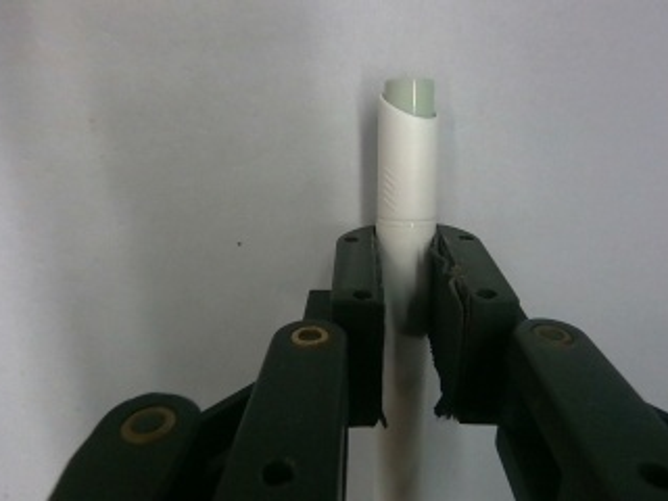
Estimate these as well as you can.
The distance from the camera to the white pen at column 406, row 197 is 8.7 centimetres.
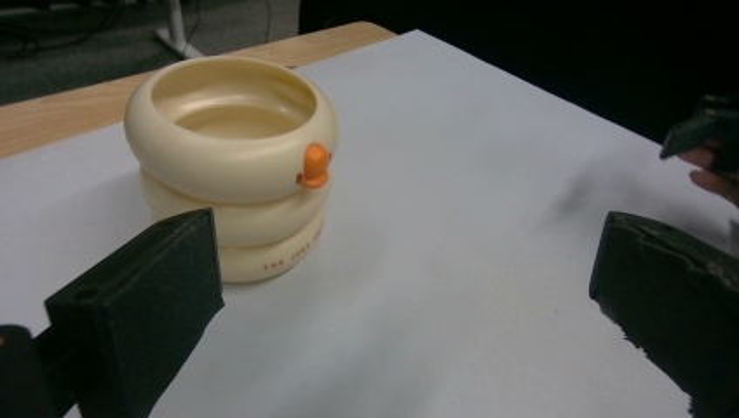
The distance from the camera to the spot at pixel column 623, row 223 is 7.8 centimetres.
